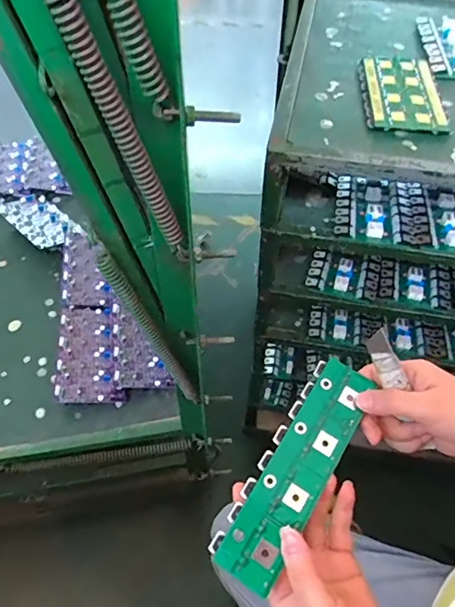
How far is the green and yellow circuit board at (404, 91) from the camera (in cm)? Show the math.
Edges: (362, 96), (440, 97)
Actual size: about 10.2 cm
Apparent size = sqrt((440 - 362)^2 + (97 - 96)^2) = 78 px
Focal length: about 490 px
Depth = focal length * actual size / apparent size = 490 * 10.2 / 78 = 64.1 cm
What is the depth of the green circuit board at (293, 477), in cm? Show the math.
Edges: (348, 366), (232, 577)
Actual size: about 18.9 cm
Apparent size = sqrt((348 - 232)^2 + (577 - 366)^2) = 241 px
Depth = focal length * actual size / apparent size = 490 * 18.9 / 241 = 38.4 cm
